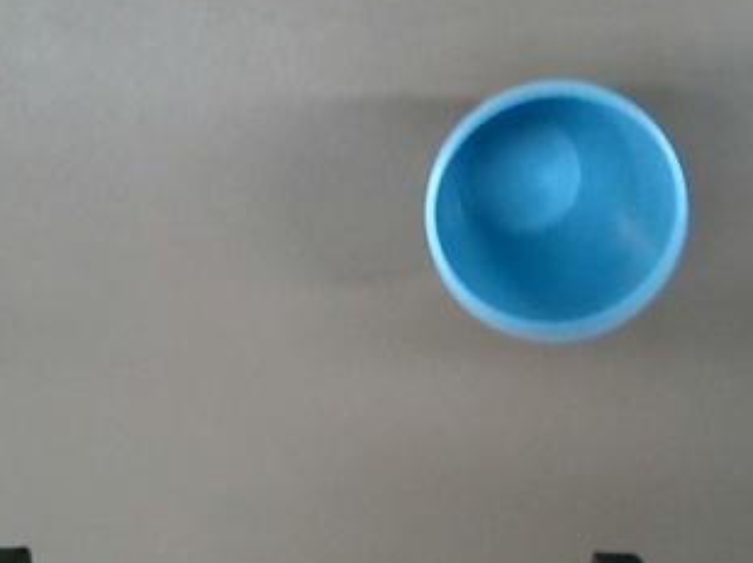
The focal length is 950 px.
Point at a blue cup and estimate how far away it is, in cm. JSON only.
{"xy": [554, 205], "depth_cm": 37.2}
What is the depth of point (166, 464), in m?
0.41
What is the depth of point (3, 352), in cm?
40.0
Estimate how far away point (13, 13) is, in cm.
37.3
